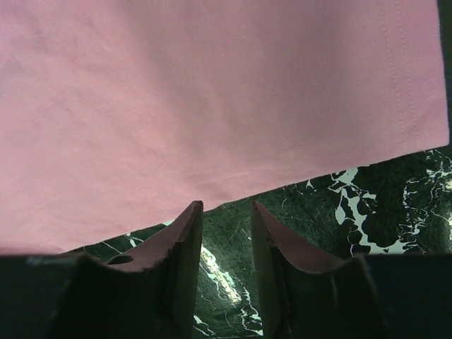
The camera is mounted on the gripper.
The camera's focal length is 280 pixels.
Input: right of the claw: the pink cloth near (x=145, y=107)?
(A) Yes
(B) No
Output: B
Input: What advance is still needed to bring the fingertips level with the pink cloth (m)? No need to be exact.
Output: 0.06 m
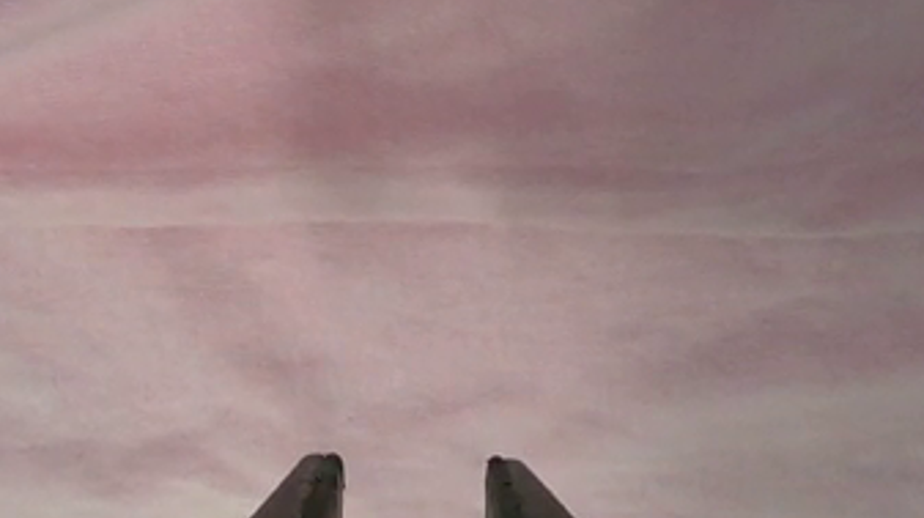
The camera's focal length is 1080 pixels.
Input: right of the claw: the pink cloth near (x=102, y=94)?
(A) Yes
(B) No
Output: B
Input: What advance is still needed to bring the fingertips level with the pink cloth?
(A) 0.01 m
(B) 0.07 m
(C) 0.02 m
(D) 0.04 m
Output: B
